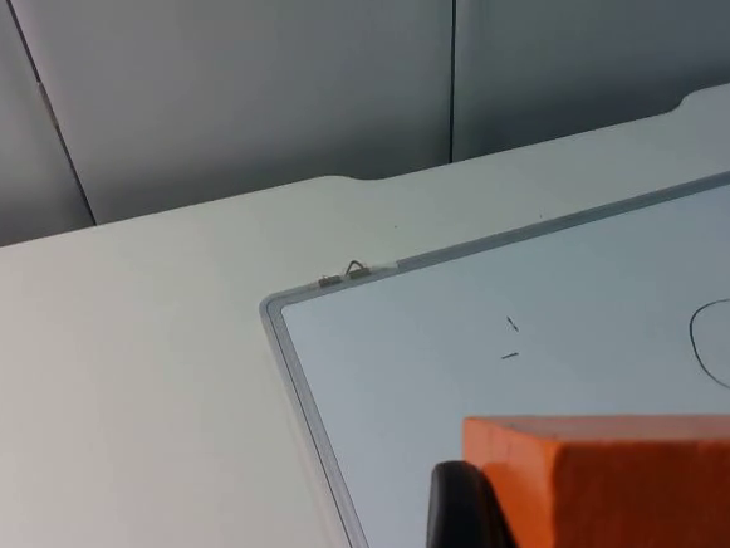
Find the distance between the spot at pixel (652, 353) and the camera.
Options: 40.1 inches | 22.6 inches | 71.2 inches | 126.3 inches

22.6 inches

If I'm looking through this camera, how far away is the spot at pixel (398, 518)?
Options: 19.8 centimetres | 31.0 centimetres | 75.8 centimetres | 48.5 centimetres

48.5 centimetres

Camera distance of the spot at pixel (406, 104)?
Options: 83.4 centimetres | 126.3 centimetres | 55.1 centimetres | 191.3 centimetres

83.4 centimetres

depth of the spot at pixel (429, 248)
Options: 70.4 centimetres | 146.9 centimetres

70.4 centimetres

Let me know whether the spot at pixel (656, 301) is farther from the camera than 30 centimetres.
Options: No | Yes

Yes

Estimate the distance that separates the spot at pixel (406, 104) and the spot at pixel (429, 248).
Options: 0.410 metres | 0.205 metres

0.205 metres

